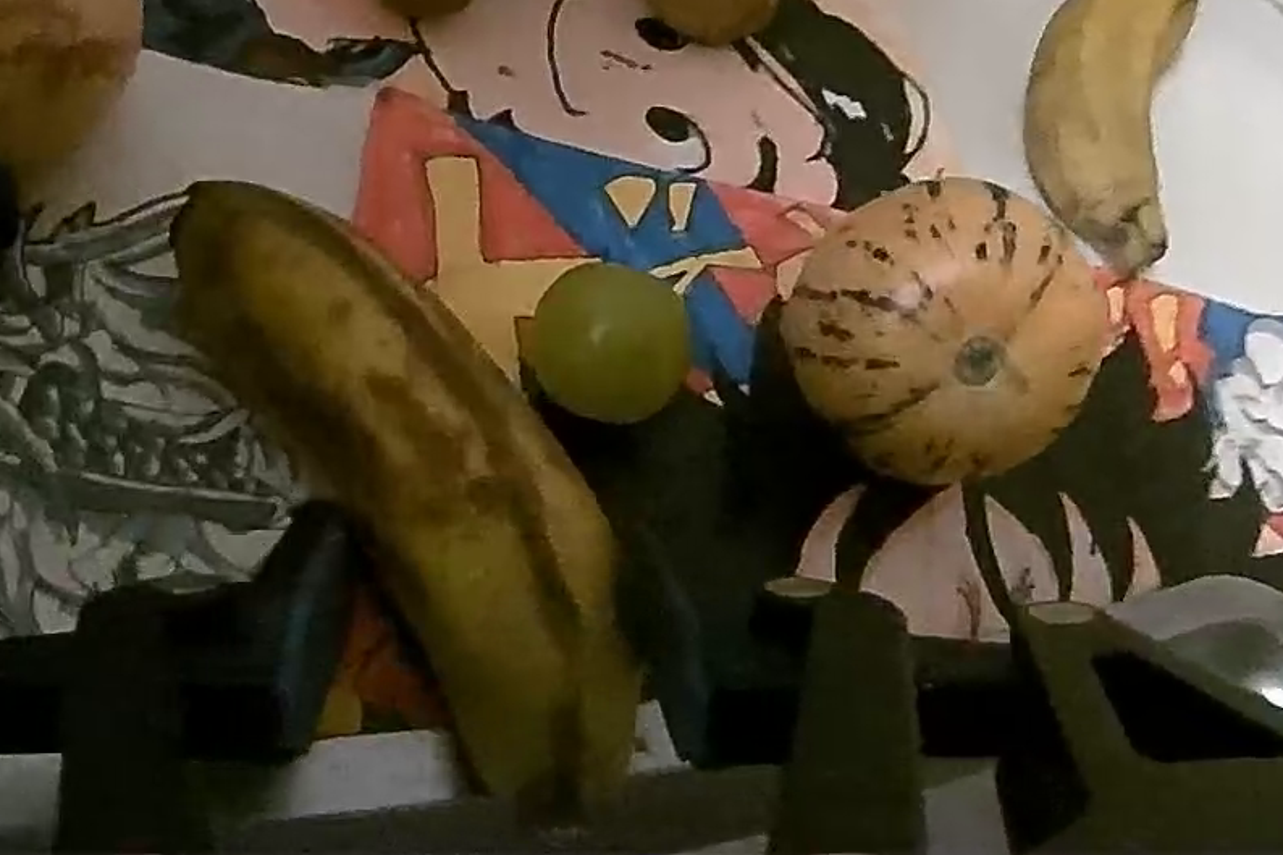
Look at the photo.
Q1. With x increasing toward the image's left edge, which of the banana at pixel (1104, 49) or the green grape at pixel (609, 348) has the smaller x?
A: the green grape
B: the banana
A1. B

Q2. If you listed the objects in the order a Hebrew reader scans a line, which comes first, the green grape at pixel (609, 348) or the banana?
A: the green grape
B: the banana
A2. B

